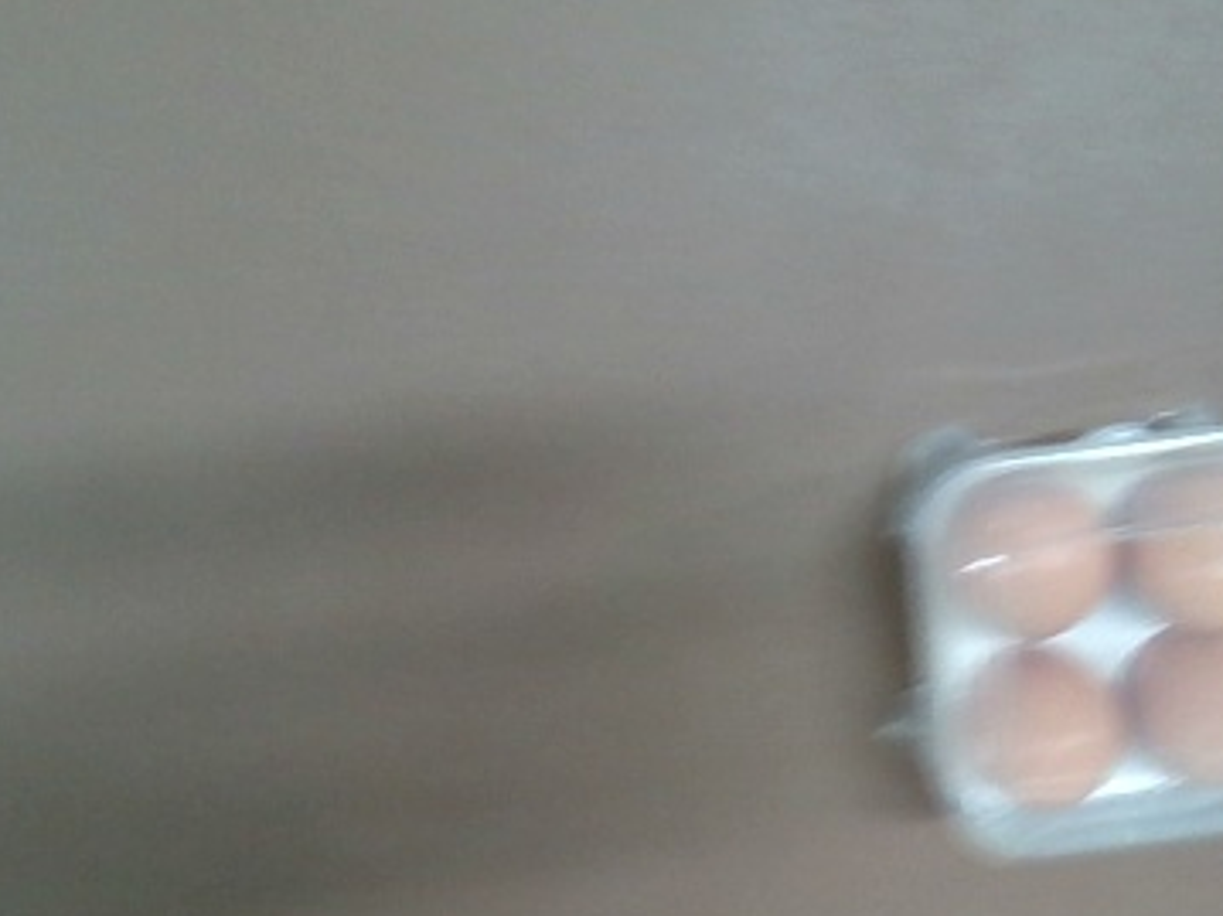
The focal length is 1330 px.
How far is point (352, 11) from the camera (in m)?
0.313
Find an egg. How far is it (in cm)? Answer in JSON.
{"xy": [1217, 706], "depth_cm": 33.2}
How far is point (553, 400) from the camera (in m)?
0.345
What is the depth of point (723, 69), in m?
0.324
